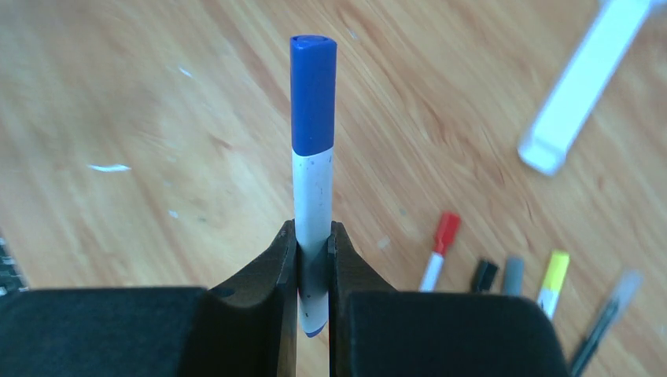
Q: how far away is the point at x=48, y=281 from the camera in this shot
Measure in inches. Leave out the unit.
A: 11.1
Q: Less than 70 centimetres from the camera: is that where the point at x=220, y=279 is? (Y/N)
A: Y
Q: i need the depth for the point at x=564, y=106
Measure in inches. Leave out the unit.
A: 10.2
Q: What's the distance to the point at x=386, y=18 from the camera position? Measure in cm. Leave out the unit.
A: 29.6
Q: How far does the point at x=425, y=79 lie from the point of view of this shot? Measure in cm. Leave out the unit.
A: 28.7
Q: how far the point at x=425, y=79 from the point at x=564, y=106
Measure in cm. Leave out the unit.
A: 10.7
